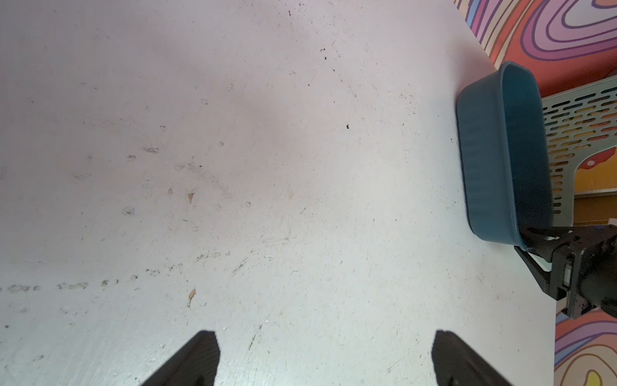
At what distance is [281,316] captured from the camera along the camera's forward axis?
0.204 metres

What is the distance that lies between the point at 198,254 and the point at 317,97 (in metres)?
0.162

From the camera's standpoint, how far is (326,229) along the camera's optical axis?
234mm

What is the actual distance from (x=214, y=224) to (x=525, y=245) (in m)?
0.399

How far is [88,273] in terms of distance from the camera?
149 mm

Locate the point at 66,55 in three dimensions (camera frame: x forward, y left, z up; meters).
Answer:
(0.154, 0.135, 0.072)

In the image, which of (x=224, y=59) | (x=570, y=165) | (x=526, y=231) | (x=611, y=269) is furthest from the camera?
(x=570, y=165)

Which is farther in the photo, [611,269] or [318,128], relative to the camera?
[611,269]

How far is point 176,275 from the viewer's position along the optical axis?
0.170 metres

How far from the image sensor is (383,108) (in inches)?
11.39

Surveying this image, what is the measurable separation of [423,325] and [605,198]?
1.152 feet

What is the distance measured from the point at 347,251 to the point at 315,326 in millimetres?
69

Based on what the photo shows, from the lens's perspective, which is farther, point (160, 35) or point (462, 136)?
point (462, 136)

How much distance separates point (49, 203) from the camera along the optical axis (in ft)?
0.472

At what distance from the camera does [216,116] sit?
0.193 meters

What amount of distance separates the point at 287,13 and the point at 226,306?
23.6cm

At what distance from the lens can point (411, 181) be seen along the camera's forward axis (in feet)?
1.002

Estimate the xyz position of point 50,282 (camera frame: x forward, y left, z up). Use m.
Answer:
(0.141, 0.136, -0.045)

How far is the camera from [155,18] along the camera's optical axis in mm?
179

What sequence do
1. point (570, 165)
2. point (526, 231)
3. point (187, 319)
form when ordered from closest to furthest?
point (187, 319)
point (526, 231)
point (570, 165)

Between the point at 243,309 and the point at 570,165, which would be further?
the point at 570,165

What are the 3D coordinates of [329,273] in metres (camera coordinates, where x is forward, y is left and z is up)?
(0.231, -0.020, -0.070)

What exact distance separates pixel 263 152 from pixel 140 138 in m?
0.081
